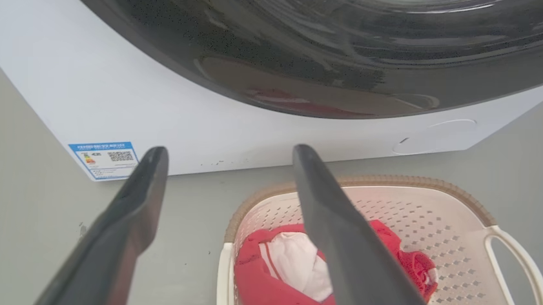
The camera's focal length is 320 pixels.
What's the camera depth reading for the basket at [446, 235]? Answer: Looks like 17 inches.
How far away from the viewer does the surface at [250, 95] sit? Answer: Roughly 10 inches.
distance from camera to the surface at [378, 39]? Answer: That's 10 inches.
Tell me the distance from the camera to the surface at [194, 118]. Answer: 13 inches or so.
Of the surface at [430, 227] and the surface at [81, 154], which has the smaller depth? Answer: That's the surface at [81, 154].
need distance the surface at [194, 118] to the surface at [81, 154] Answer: It's about 6 inches.
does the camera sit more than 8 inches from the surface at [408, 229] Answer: Yes.
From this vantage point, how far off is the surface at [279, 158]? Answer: 19 inches.
